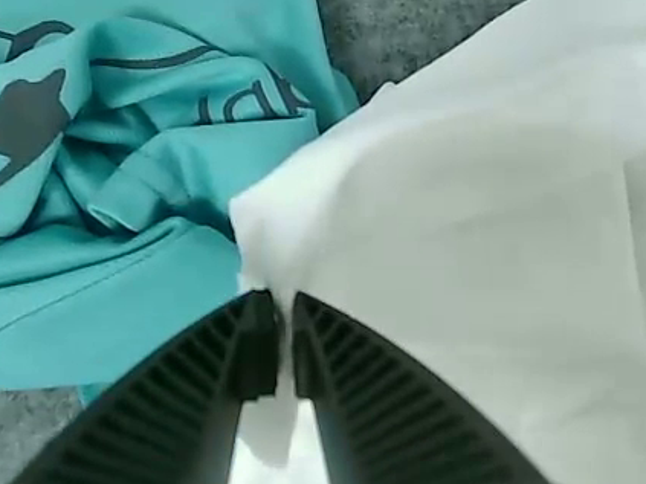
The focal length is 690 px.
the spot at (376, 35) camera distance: 188 mm
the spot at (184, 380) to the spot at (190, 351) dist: 8 mm
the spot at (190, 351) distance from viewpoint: 115 mm
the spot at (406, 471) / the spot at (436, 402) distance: 14 mm
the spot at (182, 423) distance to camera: 100 mm
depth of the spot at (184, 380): 109 mm
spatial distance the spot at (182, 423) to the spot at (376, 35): 125 mm
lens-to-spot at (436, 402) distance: 102 mm
